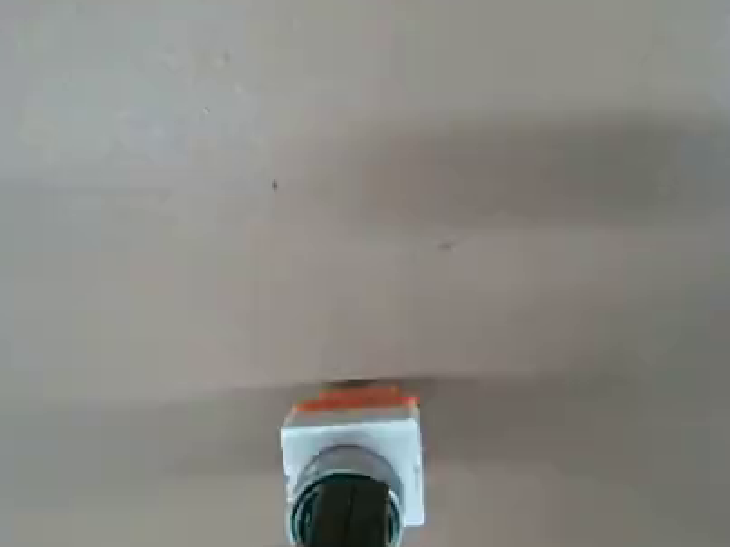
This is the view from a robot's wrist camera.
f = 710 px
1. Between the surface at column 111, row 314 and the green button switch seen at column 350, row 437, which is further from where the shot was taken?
The surface at column 111, row 314.
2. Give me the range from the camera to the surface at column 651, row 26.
20.3 cm.
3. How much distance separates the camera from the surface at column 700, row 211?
21.2 cm.
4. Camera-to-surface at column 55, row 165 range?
21.8 cm.
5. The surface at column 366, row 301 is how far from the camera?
22.2 cm.
